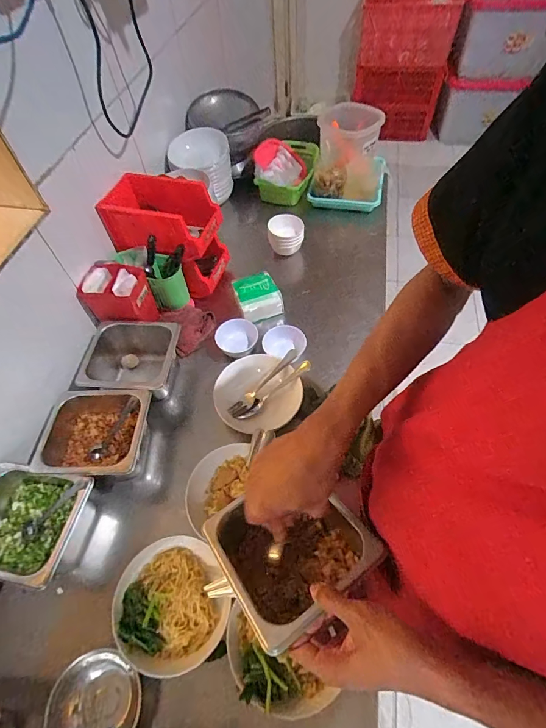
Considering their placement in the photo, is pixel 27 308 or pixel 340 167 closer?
pixel 27 308

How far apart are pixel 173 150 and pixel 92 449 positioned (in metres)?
0.840

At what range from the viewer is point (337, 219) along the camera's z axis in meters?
1.099

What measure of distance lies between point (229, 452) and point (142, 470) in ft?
0.641

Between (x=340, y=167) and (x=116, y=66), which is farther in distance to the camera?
(x=340, y=167)

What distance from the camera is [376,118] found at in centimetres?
105.9

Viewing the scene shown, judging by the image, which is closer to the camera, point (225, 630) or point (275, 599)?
point (275, 599)

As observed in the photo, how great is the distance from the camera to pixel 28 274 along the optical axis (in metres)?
0.679

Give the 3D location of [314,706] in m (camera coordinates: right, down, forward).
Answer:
(0.054, 0.443, 0.482)

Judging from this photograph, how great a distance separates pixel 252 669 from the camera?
501 mm

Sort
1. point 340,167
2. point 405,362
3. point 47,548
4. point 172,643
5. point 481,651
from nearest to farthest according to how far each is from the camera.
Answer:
point 481,651
point 405,362
point 172,643
point 47,548
point 340,167

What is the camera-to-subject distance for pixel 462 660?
0.311 metres

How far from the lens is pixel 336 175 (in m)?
1.072

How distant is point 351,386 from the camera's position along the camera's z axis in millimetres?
392

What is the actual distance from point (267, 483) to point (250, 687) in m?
0.325

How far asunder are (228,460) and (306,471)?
34.6 cm

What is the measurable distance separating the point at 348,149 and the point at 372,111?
129 mm

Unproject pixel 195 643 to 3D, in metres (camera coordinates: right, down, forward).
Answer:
(-0.110, 0.398, 0.531)

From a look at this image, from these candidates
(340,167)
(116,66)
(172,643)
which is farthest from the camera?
(340,167)

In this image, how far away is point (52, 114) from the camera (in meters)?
0.863

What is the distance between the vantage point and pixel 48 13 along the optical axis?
583 mm

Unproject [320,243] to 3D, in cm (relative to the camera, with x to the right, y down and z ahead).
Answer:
(13.4, -34.1, 105.5)

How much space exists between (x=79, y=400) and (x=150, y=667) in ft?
1.505
